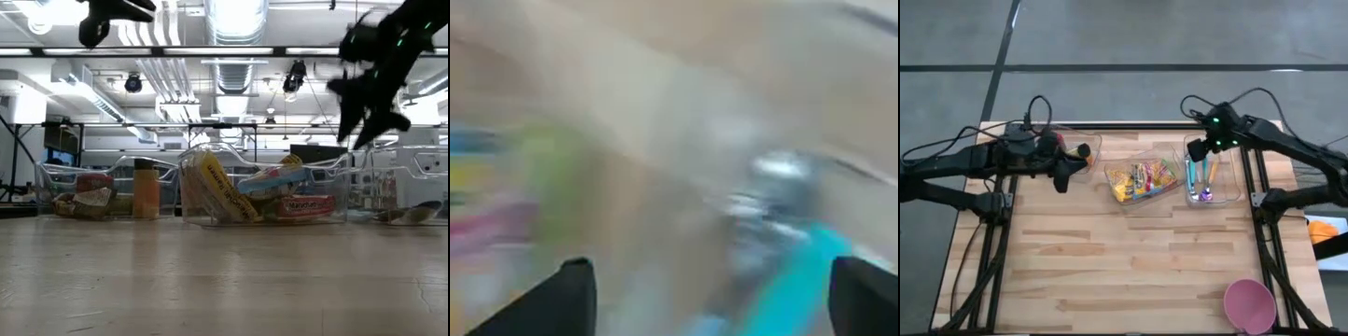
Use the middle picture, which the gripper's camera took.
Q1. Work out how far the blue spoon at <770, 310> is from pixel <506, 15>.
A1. 17.5 cm

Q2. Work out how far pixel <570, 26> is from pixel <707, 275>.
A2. 12.5 cm

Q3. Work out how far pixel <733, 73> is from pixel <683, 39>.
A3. 2.7 cm

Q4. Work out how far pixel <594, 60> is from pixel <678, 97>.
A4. 4.2 cm

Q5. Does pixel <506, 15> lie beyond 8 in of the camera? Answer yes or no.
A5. yes

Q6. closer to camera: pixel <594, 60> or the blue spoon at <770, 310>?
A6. the blue spoon at <770, 310>

